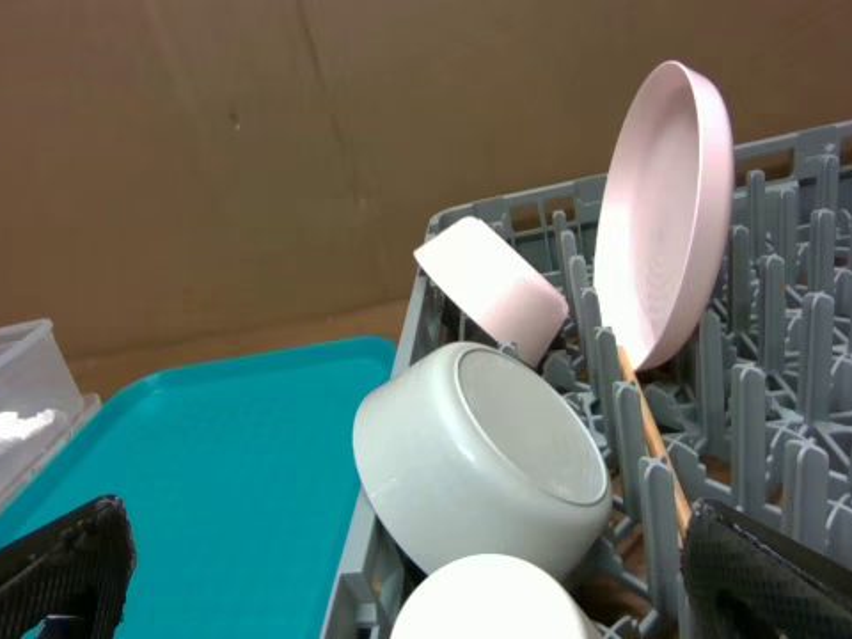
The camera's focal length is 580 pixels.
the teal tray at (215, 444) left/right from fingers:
left by 160 mm
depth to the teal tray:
480 mm
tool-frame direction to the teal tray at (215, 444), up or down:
down
